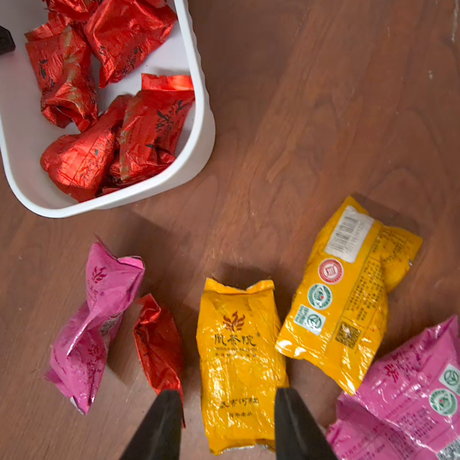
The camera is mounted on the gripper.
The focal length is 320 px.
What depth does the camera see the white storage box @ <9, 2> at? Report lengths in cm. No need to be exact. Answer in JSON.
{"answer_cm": 28}
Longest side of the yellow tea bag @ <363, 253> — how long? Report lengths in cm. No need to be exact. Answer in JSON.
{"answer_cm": 9}
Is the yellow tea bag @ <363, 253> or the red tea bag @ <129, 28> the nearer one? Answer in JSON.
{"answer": "yellow tea bag"}
